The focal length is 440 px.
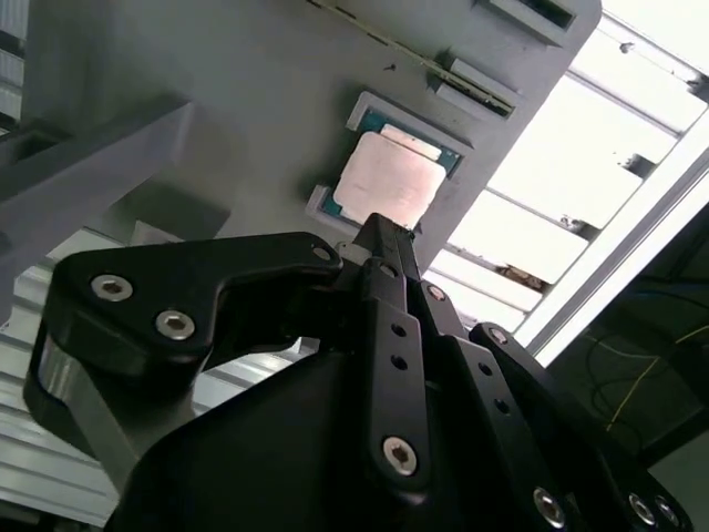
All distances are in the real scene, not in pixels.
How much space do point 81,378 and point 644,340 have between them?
149.3 centimetres

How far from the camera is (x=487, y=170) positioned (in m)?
0.212

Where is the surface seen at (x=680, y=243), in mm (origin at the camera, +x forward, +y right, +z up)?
(1069, 808, 48)

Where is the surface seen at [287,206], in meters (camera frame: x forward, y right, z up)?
(0.228, -0.034, 0.029)

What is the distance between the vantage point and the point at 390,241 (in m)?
0.151

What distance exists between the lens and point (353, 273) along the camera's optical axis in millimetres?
124

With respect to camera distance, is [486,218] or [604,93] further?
[486,218]

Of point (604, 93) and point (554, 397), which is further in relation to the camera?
point (604, 93)

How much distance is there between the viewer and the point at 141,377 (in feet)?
0.223

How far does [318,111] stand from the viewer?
203 millimetres

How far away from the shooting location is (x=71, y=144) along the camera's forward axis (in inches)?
5.39

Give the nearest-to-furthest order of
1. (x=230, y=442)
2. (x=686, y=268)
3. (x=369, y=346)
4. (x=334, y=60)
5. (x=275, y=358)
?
(x=230, y=442)
(x=369, y=346)
(x=334, y=60)
(x=275, y=358)
(x=686, y=268)

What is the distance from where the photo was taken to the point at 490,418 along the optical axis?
0.080 metres

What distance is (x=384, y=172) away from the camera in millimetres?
200

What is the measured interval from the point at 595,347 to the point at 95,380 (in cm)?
147.3

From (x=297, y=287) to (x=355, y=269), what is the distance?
0.025m

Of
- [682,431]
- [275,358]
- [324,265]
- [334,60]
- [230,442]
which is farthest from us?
[682,431]

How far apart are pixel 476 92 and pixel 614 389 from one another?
1.528m

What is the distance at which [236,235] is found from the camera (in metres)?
0.238

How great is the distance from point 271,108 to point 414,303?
0.126 meters

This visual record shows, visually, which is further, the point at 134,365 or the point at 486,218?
the point at 486,218

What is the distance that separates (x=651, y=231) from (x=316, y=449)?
23.4 cm

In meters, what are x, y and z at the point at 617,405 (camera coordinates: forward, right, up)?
(1.424, 0.868, -0.466)
